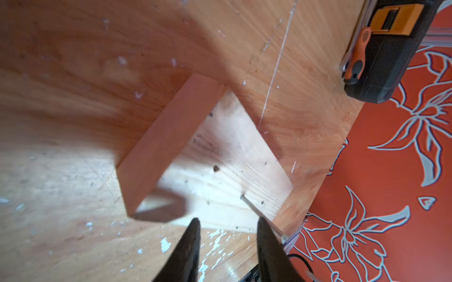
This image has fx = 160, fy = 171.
I want to point straight at the block located at x=227, y=151. In my camera view, up or down?
Answer: up
What's the along-axis gap between the gripper tips and the thin nail located at x=254, y=208?
Answer: around 0.05 m
